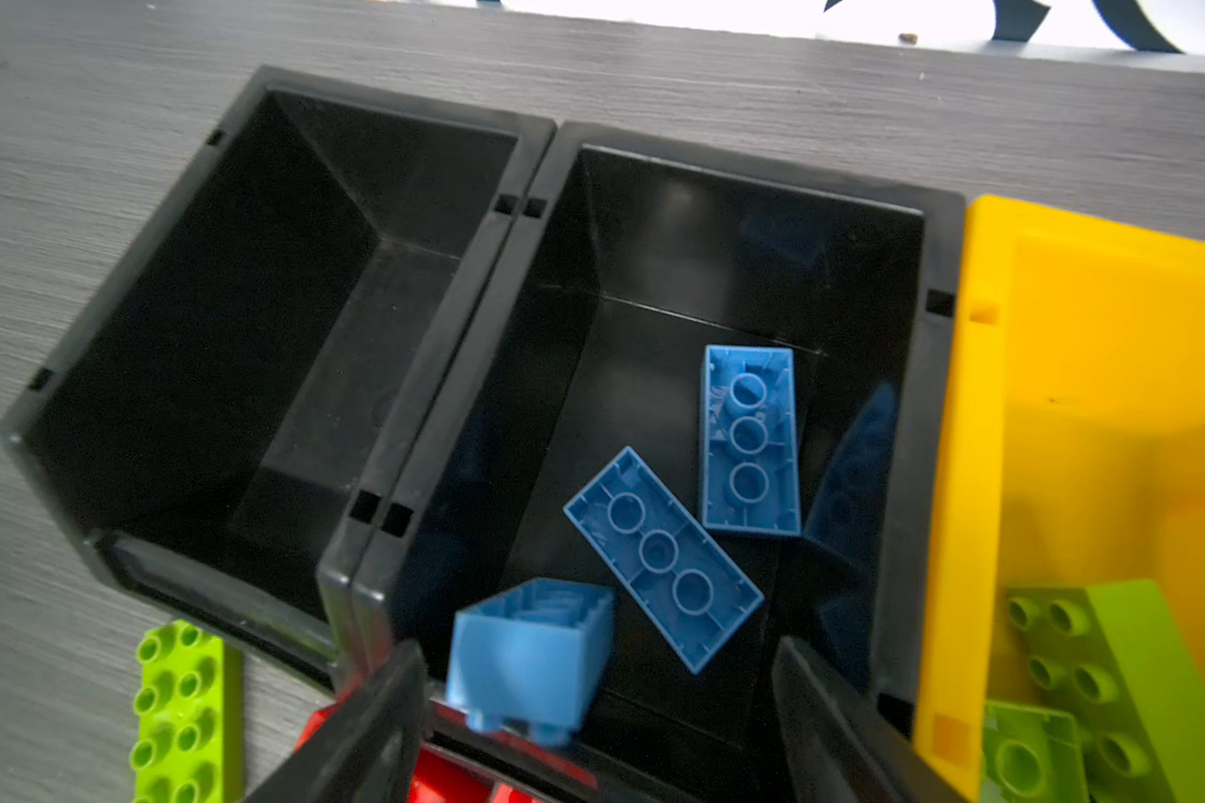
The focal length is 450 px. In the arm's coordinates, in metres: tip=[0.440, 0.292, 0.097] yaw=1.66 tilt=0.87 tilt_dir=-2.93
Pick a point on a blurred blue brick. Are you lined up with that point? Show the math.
Blurred blue brick: at (531, 653)
Going straight down, the gripper lands at: (631, 636)
Offset right in the image ≈ -0.018 m
Offset up in the image ≈ 0.000 m
Image right, in the arm's axes = (cos(yaw), sin(yaw)) = (cos(1.66), sin(1.66)) = (-0.089, 0.996)
Image up, in the arm's axes = (-sin(yaw), cos(yaw)) = (-0.996, -0.089)
Move = offset right * image right + offset up * image up = -0.018 * (-0.089, 0.996) + 0.000 * (-0.996, -0.089) = (0.002, -0.018) m
New position = tip + move = (0.440, 0.292) + (0.002, -0.018) = (0.442, 0.274) m
Length of the move = sqrt(0.002^2 + (-0.018)^2) = 0.018 m
Lined up (within 0.02 m)? 0.018 < 0.02, so yes
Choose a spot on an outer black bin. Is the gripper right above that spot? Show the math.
Outer black bin: at (377, 104)
Going straight down, the gripper lands at: (631, 636)
Offset right in the image ≈ -0.079 m
Offset up in the image ≈ 0.164 m
Image right, in the arm's axes = (cos(yaw), sin(yaw)) = (cos(1.66), sin(1.66)) = (-0.089, 0.996)
Image up, in the arm's axes = (-sin(yaw), cos(yaw)) = (-0.996, -0.089)
Move = offset right * image right + offset up * image up = -0.079 * (-0.089, 0.996) + 0.164 * (-0.996, -0.089) = (-0.156, -0.093) m
New position = tip + move = (0.440, 0.292) + (-0.156, -0.093) = (0.284, 0.199) m
Length of the move = sqrt((-0.156)^2 + (-0.093)^2) = 0.182 m
Lined up (within 0.02 m)? 0.182 >= 0.02, so no
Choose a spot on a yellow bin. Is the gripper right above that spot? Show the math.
Yellow bin: at (1102, 348)
Going straight down, the gripper lands at: (631, 636)
Offset right in the image ≈ 0.153 m
Offset up in the image ≈ 0.078 m
Image right, in the arm's axes = (cos(yaw), sin(yaw)) = (cos(1.66), sin(1.66)) = (-0.089, 0.996)
Image up, in the arm's axes = (-sin(yaw), cos(yaw)) = (-0.996, -0.089)
Move = offset right * image right + offset up * image up = 0.153 * (-0.089, 0.996) + 0.078 * (-0.996, -0.089) = (-0.091, 0.145) m
New position = tip + move = (0.440, 0.292) + (-0.091, 0.145) = (0.349, 0.437) m
Length of the move = sqrt((-0.091)^2 + 0.145^2) = 0.171 m
Lined up (within 0.02 m)? 0.171 >= 0.02, so no
